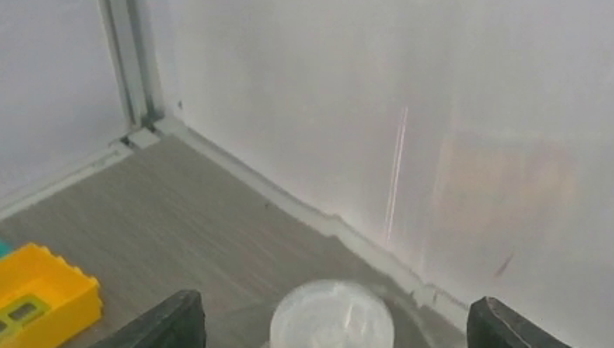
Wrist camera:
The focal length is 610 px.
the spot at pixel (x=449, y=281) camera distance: 16.9 inches.
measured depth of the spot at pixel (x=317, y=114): 18.2 inches.
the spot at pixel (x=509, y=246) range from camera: 15.0 inches.
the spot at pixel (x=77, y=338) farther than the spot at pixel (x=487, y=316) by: 10.5 inches.
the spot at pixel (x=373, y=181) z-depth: 17.7 inches.
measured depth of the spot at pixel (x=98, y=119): 23.9 inches.
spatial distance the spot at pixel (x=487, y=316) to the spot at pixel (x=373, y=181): 12.8 inches.
